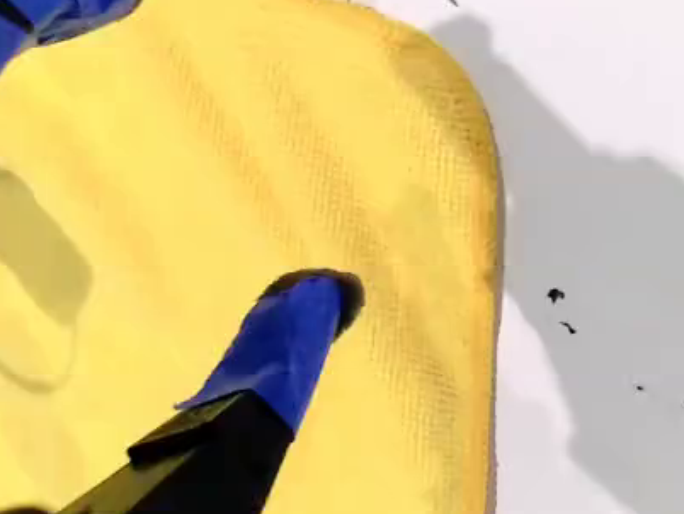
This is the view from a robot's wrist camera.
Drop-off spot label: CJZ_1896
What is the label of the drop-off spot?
CJZ_1896
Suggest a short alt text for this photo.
Blue-tipped gripper over yellow cloth
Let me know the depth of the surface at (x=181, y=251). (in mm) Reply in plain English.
Maybe 233 mm.
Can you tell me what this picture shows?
A gripper with blue-covered tips reaches over a yellow piece of fabric with rounded corners on a white surface with a few dark specks.
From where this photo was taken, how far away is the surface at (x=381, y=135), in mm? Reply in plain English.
I'd say 186 mm.
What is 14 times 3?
42
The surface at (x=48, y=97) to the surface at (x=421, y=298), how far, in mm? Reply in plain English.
Looks like 142 mm.
